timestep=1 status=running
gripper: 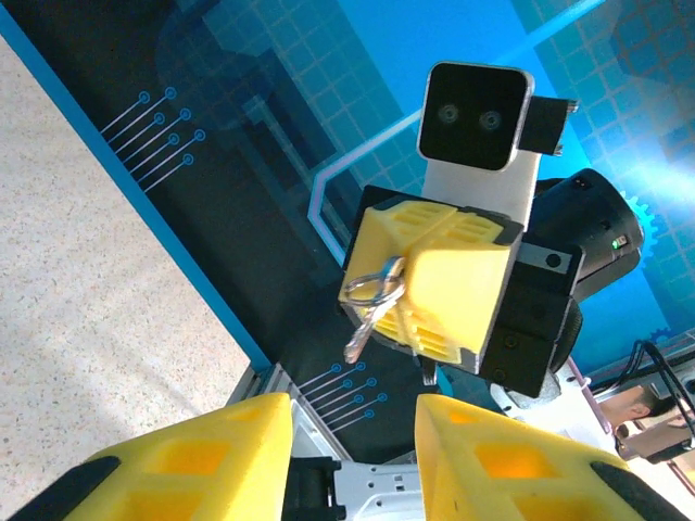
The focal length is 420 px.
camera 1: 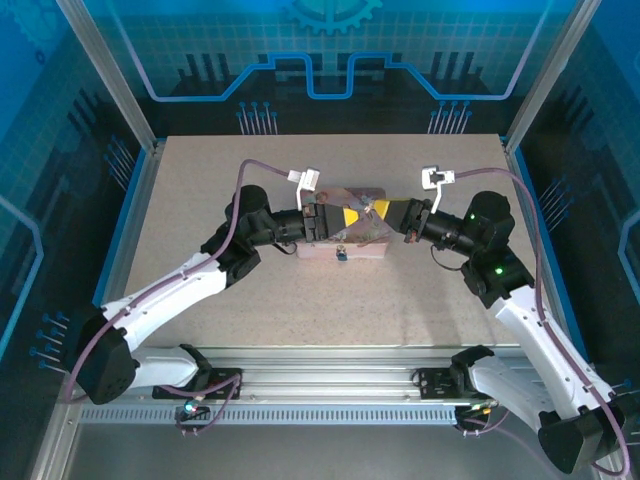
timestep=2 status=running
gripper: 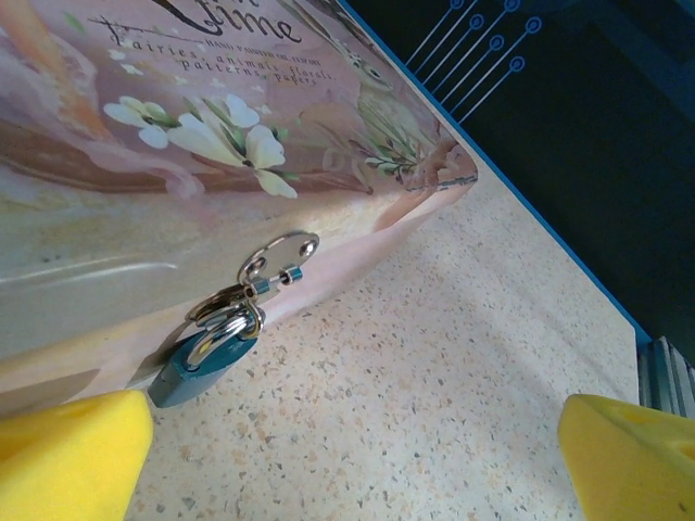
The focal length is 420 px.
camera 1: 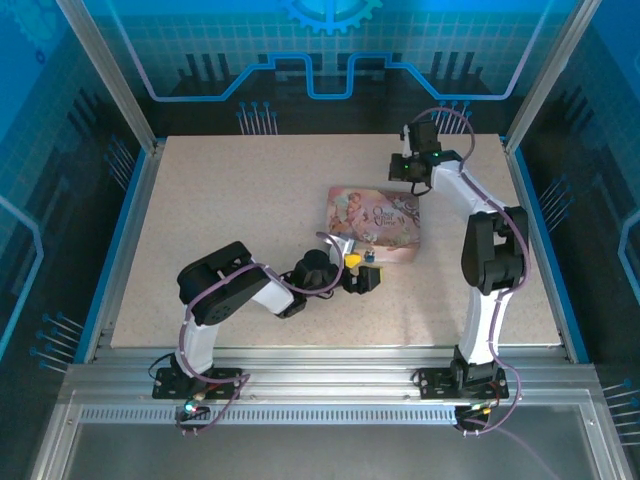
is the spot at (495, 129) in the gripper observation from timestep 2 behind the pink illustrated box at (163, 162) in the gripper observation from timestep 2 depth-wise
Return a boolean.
true
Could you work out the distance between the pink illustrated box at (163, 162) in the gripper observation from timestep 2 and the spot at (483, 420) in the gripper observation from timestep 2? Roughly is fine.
around 206 mm
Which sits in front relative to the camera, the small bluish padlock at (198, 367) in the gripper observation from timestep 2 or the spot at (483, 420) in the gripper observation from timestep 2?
the small bluish padlock at (198, 367) in the gripper observation from timestep 2
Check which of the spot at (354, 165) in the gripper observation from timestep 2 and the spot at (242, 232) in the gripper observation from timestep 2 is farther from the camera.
the spot at (354, 165) in the gripper observation from timestep 2
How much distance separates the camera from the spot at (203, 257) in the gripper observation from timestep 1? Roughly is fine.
around 712 mm
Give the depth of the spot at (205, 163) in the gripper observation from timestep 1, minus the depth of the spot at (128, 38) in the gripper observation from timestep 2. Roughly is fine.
574 mm
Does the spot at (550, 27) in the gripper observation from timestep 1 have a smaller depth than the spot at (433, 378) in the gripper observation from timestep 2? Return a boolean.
false
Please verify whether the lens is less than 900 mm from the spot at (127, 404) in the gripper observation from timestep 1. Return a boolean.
true
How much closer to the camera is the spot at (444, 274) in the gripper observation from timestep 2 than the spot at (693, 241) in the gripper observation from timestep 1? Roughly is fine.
337 mm
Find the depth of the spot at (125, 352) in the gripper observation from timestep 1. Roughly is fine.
around 481 mm
